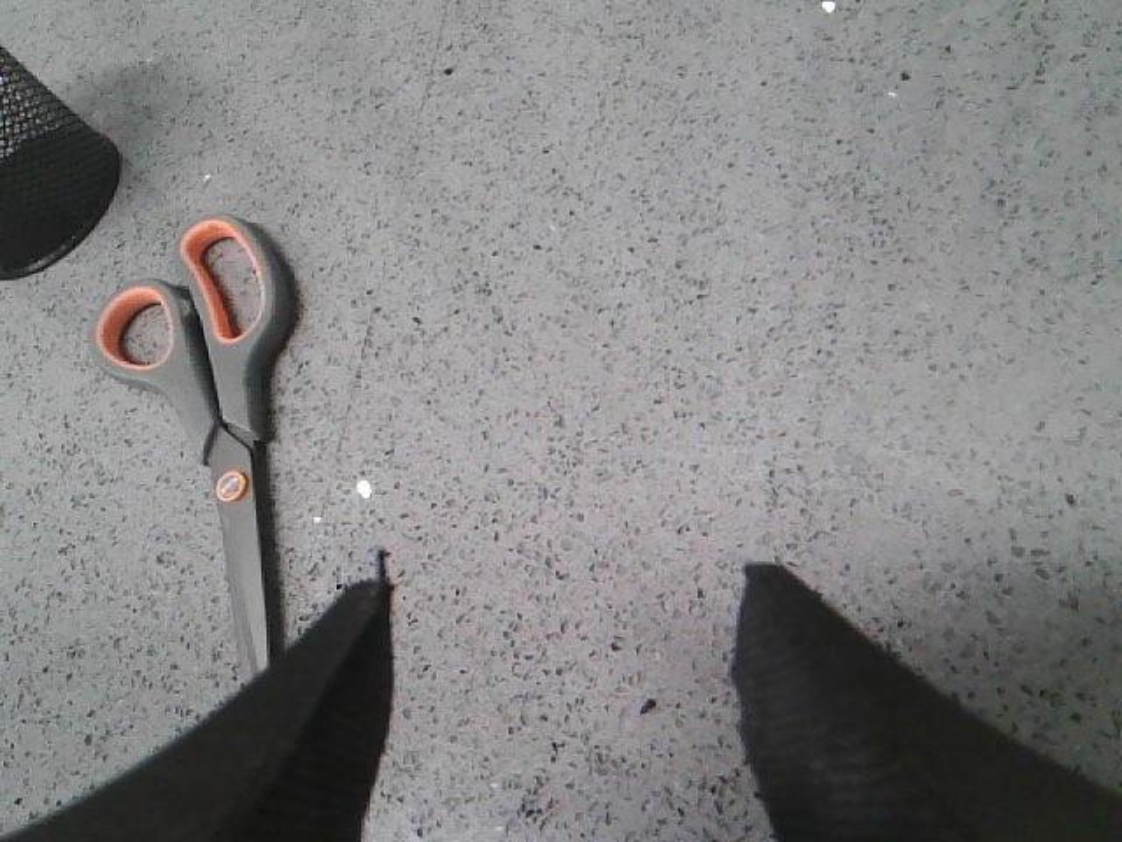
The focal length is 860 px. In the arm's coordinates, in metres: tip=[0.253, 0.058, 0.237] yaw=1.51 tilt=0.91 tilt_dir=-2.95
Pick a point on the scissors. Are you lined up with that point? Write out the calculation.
Scissors: at (213, 369)
Spot straight below the gripper: (722, 744)
Offset right in the picture ~ -0.161 m
Offset up in the picture ~ 0.132 m
Picture right, in the arm's axes = (cos(yaw), sin(yaw)) = (cos(1.51), sin(1.51)) = (0.061, 0.998)
Picture up, in the arm's axes = (-sin(yaw), cos(yaw)) = (-0.998, 0.061)
Move = offset right * picture right + offset up * picture up = -0.161 * (0.061, 0.998) + 0.132 * (-0.998, 0.061) = (-0.142, -0.153) m
Target = tip + move = (0.253, 0.058) + (-0.142, -0.153) = (0.111, -0.095) m
Distance to move = sqrt((-0.142)**2 + (-0.153)**2) = 0.209 m
Lined up (within 0.02 m)? 0.209 >= 0.02, so no
